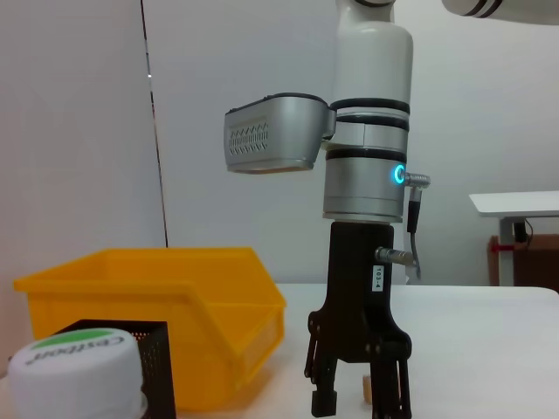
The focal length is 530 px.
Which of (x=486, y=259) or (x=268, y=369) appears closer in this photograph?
(x=268, y=369)

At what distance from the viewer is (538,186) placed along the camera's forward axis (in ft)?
7.768

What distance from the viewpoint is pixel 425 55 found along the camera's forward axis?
240.7 cm

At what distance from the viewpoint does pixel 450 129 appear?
2426mm

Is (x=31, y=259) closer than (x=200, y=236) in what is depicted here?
Yes

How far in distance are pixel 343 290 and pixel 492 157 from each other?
7.421 ft

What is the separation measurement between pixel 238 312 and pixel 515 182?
2158mm

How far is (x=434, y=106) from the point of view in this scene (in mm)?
2429

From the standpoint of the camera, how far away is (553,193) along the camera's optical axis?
217.5cm

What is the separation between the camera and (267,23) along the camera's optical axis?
84.0 cm

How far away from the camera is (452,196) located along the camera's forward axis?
246.8 cm

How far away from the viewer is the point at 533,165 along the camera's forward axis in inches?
92.93

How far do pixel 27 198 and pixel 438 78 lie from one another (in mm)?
2131

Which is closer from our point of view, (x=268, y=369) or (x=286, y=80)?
(x=268, y=369)

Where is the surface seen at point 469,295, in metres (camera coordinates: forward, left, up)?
(0.735, -0.268, -0.115)

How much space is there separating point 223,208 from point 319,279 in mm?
202

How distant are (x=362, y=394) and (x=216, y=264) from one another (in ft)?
0.647

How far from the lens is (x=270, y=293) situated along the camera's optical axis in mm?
552

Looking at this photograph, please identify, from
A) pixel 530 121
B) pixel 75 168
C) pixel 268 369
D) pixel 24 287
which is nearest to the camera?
pixel 24 287

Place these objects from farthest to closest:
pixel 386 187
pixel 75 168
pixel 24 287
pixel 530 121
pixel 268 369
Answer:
1. pixel 530 121
2. pixel 75 168
3. pixel 268 369
4. pixel 24 287
5. pixel 386 187

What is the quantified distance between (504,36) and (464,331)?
2.075 m

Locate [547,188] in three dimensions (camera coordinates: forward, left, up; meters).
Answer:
(2.360, -1.201, 0.105)

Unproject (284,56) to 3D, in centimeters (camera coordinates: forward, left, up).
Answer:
(84.0, -1.7, 24.5)
